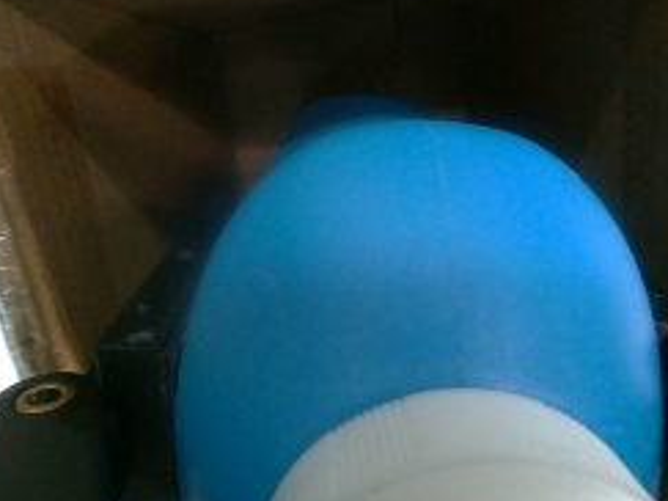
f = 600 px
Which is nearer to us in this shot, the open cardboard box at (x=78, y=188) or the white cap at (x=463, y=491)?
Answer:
The white cap, it seems.
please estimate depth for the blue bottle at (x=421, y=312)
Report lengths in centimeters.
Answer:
6.8 cm, roughly.
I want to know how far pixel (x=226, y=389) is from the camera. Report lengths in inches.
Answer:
Depth: 2.8 in.
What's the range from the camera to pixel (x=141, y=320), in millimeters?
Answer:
78 mm or so.
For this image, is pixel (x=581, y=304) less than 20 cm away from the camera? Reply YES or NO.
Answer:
YES.
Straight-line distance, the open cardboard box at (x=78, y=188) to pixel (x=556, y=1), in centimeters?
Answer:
roughly 10.4 cm
